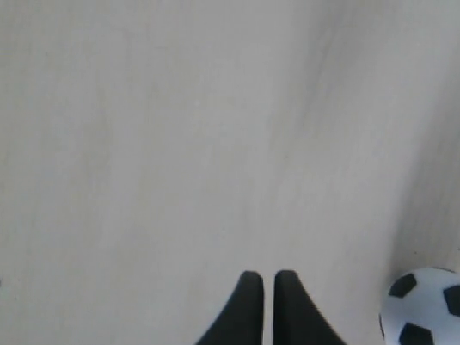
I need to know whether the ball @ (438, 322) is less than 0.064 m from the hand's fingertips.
yes
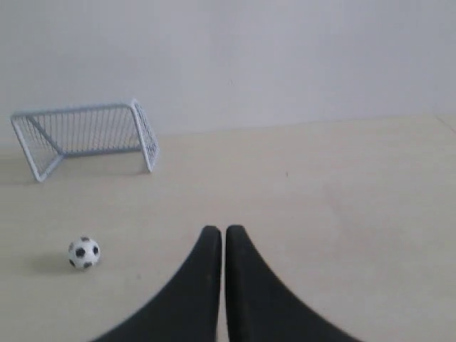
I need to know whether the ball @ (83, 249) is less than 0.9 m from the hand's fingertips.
yes
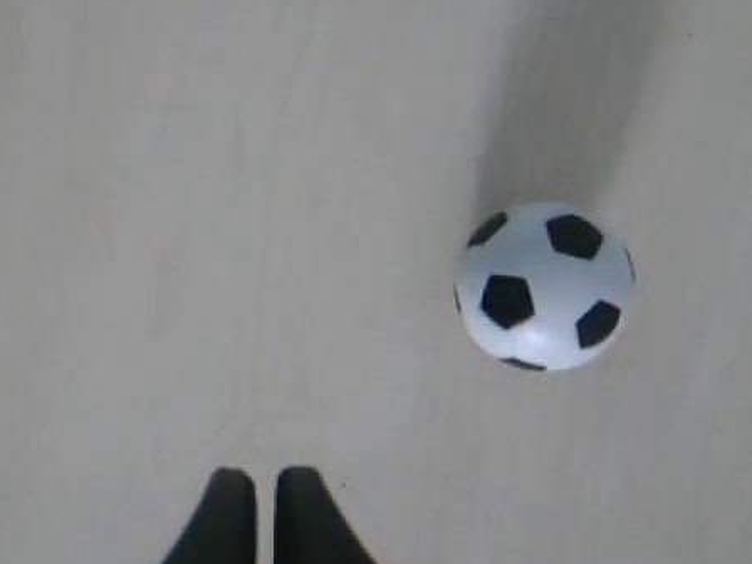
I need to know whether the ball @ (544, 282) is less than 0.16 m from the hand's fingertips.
yes
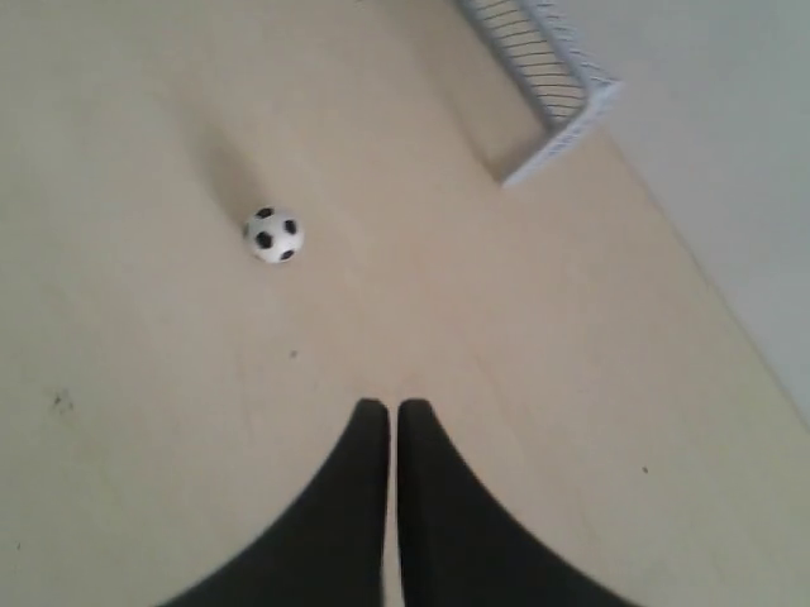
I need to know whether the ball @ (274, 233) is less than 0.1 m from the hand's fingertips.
no
